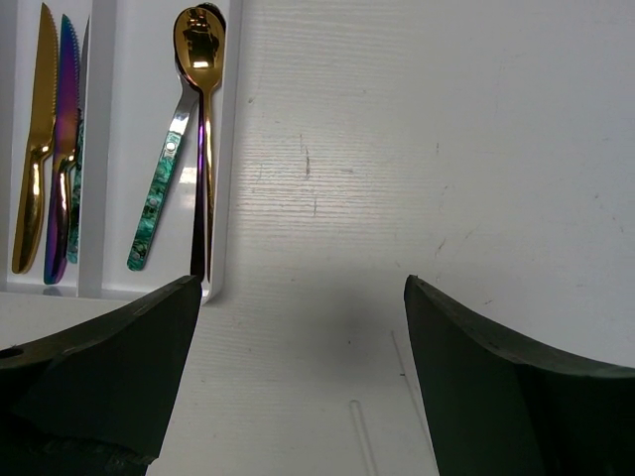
range to the spoons at pixel (196, 59):
290 millimetres
the spot at pixel (12, 170)–the spoons at pixel (196, 59) distance:
178 millimetres
depth reading for the spot at pixel (275, 59):
312 millimetres
distance from camera to the spot at pixel (12, 170):
313 millimetres
the spot at pixel (72, 154) depth estimate:
309 millimetres
the spot at pixel (570, 162) / the spot at pixel (275, 59) distance:
252 millimetres
real distance the spot at pixel (399, 209) to the spot at pixel (36, 39):
323 millimetres
camera depth of the spot at pixel (570, 162):
310 millimetres
